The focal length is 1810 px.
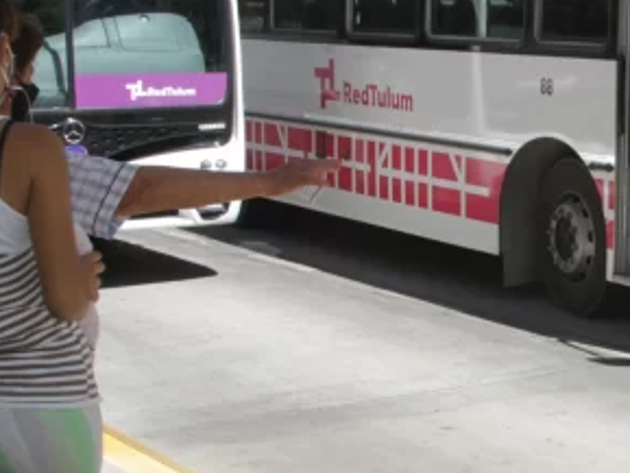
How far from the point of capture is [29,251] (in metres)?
3.58

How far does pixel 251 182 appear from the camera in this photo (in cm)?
374

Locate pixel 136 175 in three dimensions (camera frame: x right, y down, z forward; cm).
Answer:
(-36, -12, 374)

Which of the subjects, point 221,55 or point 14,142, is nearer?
point 14,142

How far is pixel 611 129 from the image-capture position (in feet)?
33.8

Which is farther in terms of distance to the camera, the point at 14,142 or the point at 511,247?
the point at 511,247

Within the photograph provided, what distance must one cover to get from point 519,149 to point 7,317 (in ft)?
25.5

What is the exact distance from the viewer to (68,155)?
3667 mm

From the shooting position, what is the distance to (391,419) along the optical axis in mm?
8413

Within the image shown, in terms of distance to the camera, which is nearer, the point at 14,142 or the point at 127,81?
the point at 14,142

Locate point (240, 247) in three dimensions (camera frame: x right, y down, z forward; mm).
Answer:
(-585, 88, 14431)

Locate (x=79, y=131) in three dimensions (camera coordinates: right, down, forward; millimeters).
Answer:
(-1463, -649, 11468)

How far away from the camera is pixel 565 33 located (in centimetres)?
1071

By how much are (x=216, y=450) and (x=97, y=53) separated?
4.37 meters

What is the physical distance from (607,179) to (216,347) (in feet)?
7.95

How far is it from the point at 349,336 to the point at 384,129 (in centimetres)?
265

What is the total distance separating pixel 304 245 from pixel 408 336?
4101mm

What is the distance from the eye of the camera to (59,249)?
11.6 ft

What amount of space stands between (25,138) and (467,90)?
8267 millimetres

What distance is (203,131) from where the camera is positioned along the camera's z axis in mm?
12031

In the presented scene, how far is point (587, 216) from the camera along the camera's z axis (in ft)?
34.8
